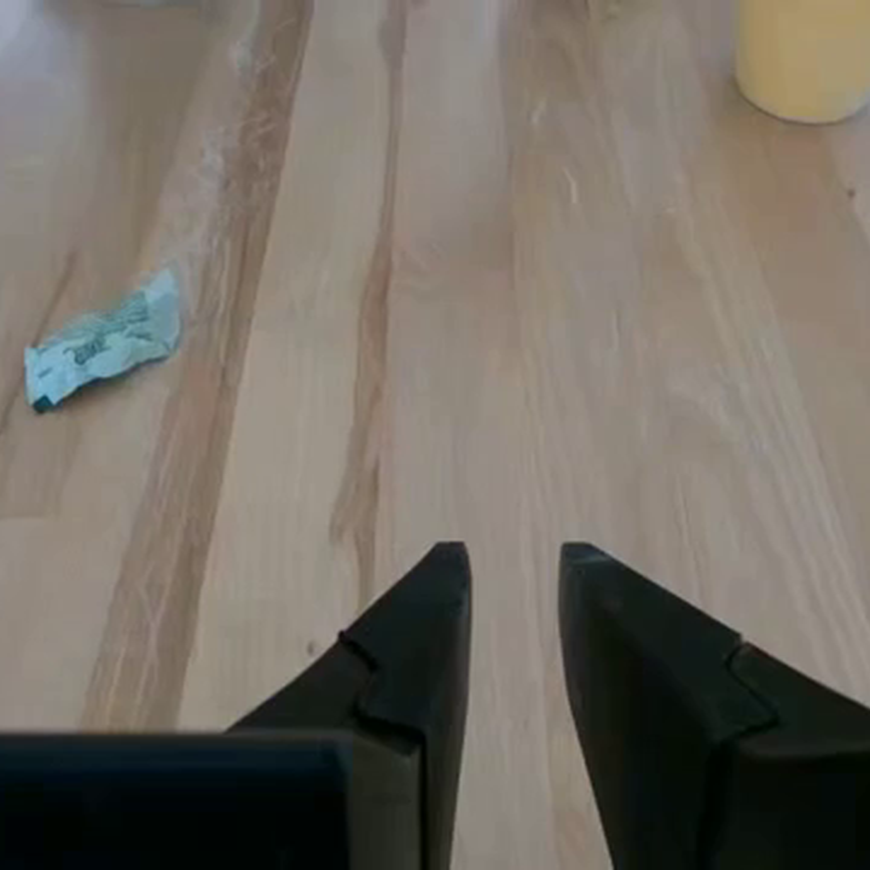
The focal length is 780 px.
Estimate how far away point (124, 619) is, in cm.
21.2
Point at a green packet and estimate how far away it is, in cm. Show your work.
Position in the image: (122, 337)
Edge pixels: (28, 389), (178, 305)
Span in pixels = √((178 − 28)² + (389 − 305)²) = 172 px
Physical span ≈ 5.4 cm
Distance from the camera = focal length × physical span / span in pixels = 780 × 5.4 / 172 = 24.5 cm
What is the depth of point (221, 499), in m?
0.23
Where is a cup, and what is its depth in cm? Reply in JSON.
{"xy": [825, 49], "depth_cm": 31.4}
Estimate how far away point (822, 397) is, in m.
0.26
